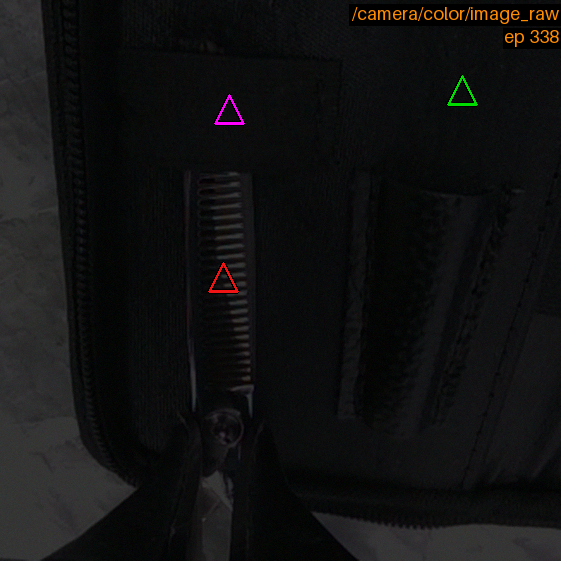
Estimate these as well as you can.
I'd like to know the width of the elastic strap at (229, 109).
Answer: 0.7 in
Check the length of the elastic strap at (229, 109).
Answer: 1.4 in
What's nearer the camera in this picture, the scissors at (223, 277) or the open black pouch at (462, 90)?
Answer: the open black pouch
